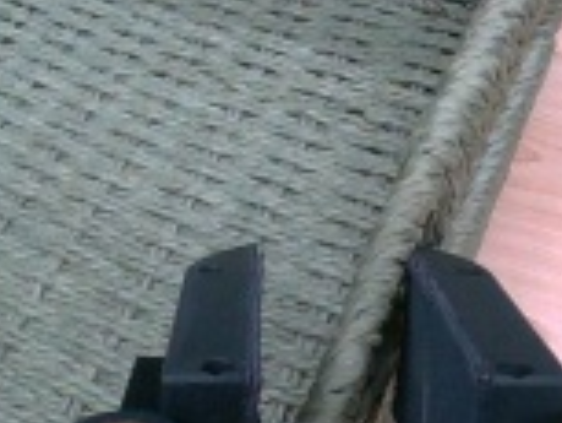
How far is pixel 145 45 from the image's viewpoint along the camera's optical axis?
0.943 feet

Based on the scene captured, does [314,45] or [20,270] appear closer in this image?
[20,270]

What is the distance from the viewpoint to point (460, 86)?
0.14 meters

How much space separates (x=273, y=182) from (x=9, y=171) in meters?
0.08

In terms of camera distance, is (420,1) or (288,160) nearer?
(288,160)

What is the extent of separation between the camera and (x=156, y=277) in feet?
0.75

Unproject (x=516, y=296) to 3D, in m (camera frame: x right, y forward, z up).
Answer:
(0.066, 0.227, -0.024)

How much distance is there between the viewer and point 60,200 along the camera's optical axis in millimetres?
246

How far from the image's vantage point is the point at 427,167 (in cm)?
12.9

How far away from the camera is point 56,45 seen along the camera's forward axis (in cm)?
28.9

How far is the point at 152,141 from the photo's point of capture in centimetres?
26.1

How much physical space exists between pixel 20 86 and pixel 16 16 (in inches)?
1.50

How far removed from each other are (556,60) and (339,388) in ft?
0.72

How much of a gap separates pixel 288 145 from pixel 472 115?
0.12 m

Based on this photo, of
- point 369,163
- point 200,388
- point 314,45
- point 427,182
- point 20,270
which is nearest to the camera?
point 200,388

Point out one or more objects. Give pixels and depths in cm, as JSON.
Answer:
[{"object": "basket", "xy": [505, 45], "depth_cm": 15.6}]

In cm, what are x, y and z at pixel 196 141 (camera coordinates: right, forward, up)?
(-2.8, 26.1, 2.2)

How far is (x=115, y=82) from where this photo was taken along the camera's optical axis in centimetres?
27.7
